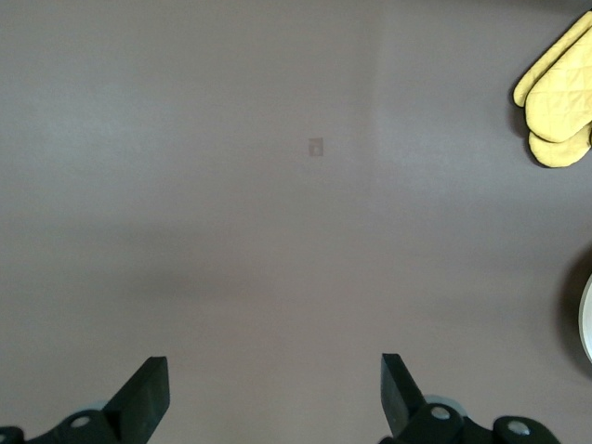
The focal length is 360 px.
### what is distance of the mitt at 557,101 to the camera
Depth: 549 millimetres.

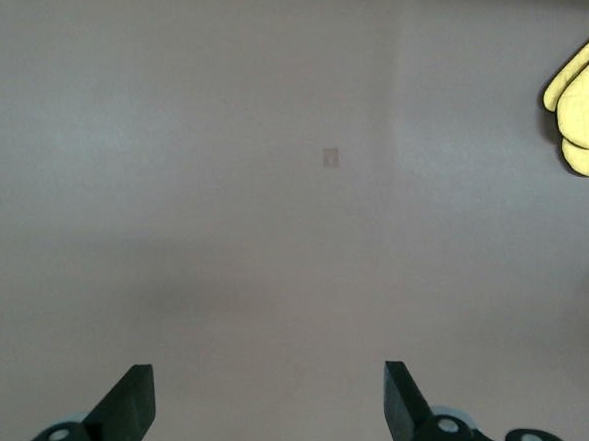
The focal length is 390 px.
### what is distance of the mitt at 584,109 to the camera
Depth: 551 millimetres.

